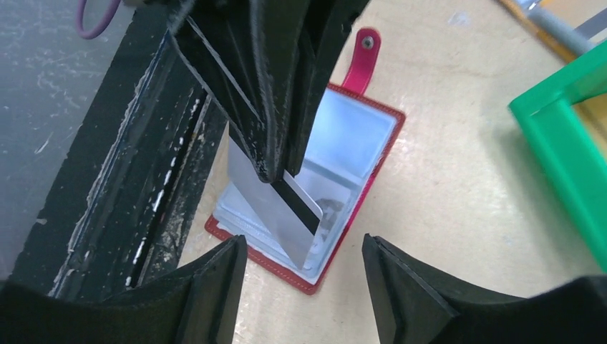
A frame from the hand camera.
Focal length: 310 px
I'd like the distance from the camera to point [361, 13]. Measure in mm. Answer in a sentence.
The estimated depth of point [361, 13] from the camera is 113 mm.

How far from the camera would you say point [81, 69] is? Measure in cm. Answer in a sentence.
The camera sees point [81, 69] at a depth of 32.0 cm.

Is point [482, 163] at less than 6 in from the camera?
No

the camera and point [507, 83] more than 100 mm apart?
Yes

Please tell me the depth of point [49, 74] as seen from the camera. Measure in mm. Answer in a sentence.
The depth of point [49, 74] is 326 mm.

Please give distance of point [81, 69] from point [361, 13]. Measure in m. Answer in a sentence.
Going straight from point [81, 69] to point [361, 13] covers 0.333 m.

